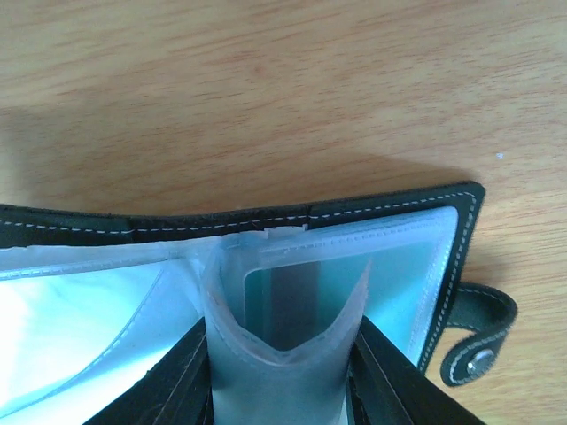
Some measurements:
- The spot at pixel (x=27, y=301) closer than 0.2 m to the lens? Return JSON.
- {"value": true}
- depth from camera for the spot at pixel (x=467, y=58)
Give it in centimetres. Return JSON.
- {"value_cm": 9.0}
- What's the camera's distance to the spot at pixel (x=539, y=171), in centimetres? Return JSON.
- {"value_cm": 10.4}
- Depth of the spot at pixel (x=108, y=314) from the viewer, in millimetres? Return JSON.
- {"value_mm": 99}
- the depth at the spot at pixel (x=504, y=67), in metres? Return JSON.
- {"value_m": 0.091}
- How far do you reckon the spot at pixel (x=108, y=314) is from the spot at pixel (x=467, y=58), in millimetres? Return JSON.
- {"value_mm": 120}
